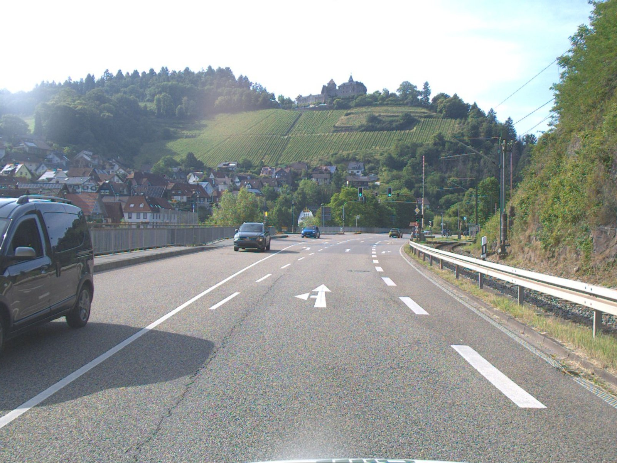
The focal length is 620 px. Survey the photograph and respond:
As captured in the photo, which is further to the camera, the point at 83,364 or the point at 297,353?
the point at 297,353

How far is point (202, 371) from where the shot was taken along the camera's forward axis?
673 cm

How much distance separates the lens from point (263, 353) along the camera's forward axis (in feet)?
25.5

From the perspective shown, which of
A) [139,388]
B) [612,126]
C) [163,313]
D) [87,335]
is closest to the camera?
[139,388]

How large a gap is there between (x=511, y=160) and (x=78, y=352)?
35141 millimetres

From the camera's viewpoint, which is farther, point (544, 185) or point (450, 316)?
point (544, 185)

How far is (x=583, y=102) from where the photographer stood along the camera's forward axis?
2986cm

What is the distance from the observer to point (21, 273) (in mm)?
7420

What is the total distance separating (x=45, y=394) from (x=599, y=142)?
2331 cm

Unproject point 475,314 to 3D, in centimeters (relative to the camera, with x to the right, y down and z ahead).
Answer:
(313, 149, 1158)

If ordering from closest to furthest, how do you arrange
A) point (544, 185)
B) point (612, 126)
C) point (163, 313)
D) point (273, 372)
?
point (273, 372) → point (163, 313) → point (612, 126) → point (544, 185)

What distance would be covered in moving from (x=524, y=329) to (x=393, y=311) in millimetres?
2757

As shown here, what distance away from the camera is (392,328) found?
32.1ft

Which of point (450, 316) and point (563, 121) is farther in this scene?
point (563, 121)

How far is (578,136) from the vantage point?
29181mm

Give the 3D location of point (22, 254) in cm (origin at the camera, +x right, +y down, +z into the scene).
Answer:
(-354, 27, 787)

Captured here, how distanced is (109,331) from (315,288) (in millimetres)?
7485

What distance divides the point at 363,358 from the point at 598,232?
20.0m

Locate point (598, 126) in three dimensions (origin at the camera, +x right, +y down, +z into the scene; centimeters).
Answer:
(1339, -463, 2827)

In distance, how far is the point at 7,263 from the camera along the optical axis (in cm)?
754

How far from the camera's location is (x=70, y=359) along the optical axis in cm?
728

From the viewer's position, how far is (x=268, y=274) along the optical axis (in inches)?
815

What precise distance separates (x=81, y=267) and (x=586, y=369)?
6.86 meters
